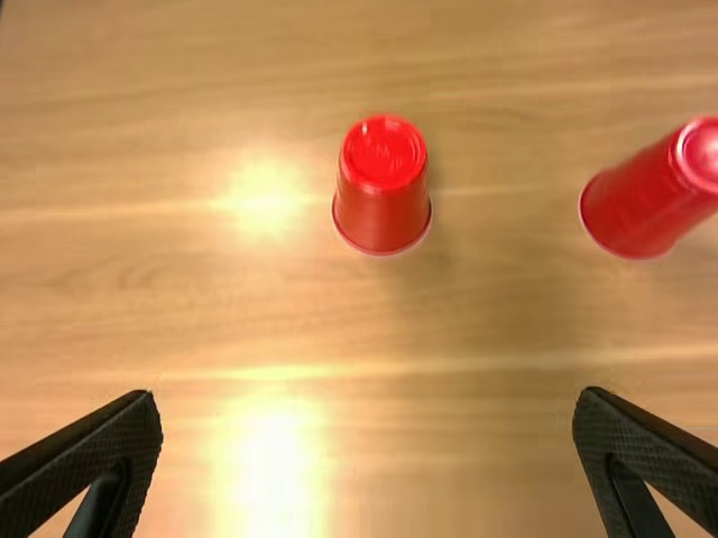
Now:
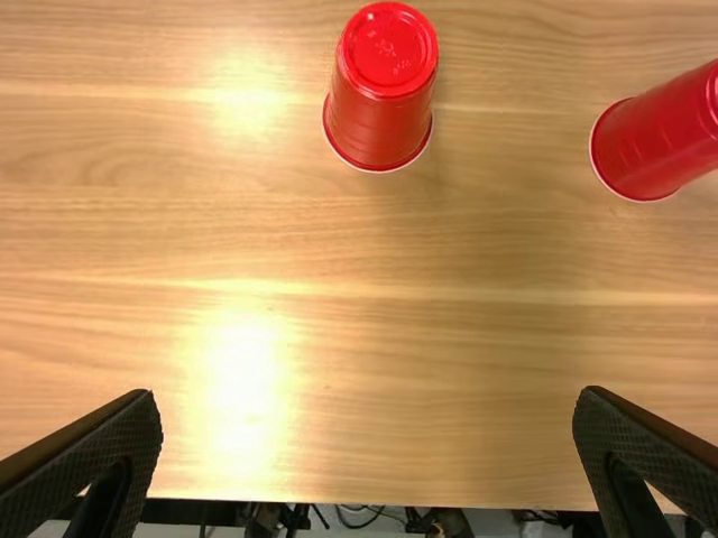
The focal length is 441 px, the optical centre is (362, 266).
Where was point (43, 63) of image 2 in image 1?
[89, 190]
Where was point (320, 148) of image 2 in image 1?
[332, 240]
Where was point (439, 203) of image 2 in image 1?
[446, 279]
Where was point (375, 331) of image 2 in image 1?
[397, 408]
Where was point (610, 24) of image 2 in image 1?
[579, 109]
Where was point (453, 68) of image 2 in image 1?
[446, 160]
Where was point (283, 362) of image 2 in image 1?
[310, 447]
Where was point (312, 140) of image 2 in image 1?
[324, 234]
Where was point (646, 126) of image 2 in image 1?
[626, 191]
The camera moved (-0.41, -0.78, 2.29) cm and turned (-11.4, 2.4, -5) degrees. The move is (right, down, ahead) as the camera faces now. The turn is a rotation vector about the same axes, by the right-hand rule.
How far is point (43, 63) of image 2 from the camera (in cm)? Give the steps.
In image 1: (89, 190)
Lens distortion: small
Without the rotation = (89, 190) rotated by (11.4, -2.4, 5) degrees = (57, 64)
Parallax in x = 57 - 43 = 14 px
Pixels from centre = 57 - 362 = -305 px
Depth = (focal length × move right - pixels from centre × move ahead) / parallax = (441 × (-0.41) - (-305) × 2.29) / 14 = (-180.81 - (-698.45)) / 14 = 517.64 / 14 = 37.0 cm
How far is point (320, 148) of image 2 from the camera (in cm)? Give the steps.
In image 1: (332, 240)
Lens distortion: small
Without the rotation = (332, 240) rotated by (11.4, -2.4, 5) degrees = (318, 146)
Parallax in x = 318 - 320 = -2 px, too small to triangulate
Estimated depth ≈ 37.8 cm
